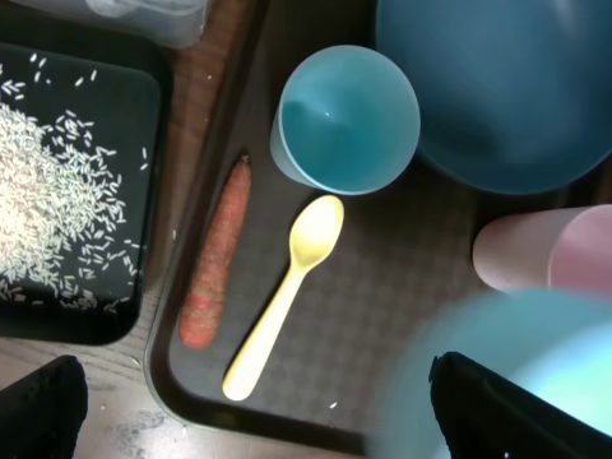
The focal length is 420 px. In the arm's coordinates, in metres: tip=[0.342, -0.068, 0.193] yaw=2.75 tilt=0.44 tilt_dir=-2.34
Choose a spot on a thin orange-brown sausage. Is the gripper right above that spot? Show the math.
Thin orange-brown sausage: pixel (203, 310)
Going straight down, the gripper lands at: (206, 269)
Error right in the picture ≈ -0.002 m
Error up in the picture ≈ -0.027 m
Picture right, in the arm's axes = (cos(yaw), sin(yaw)) = (cos(2.75), sin(2.75)) = (-0.924, 0.382)
Picture up, in the arm's axes = (-sin(yaw), cos(yaw)) = (-0.382, -0.924)
Move = error right × picture right + error up × picture up = -0.002 × (-0.924, 0.382) + (-0.027) × (-0.382, -0.924) = (0.012, 0.024) m
Goal = tip + move = (0.342, -0.068) + (0.012, 0.024) = (0.354, -0.044) m
Distance to move = √(0.012² + 0.024²) = 0.027 m
Lined up (within 0.02 m)? 0.027 ≥ 0.02, so no
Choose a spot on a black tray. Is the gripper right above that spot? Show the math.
Black tray: pixel (4, 32)
Going straight down, the gripper lands at: (206, 269)
Error right in the picture ≈ -0.127 m
Error up in the picture ≈ 0.148 m
Picture right, in the arm's axes = (cos(yaw), sin(yaw)) = (cos(2.75), sin(2.75)) = (-0.924, 0.382)
Picture up, in the arm's axes = (-sin(yaw), cos(yaw)) = (-0.382, -0.924)
Move = error right × picture right + error up × picture up = -0.127 × (-0.924, 0.382) + 0.148 × (-0.382, -0.924) = (0.061, -0.185) m
Goal = tip + move = (0.342, -0.068) + (0.061, -0.185) = (0.403, -0.253) m
Distance to move = √(0.061² + (-0.185)²) = 0.195 m
Lined up (within 0.02 m)? 0.195 ≥ 0.02, so no
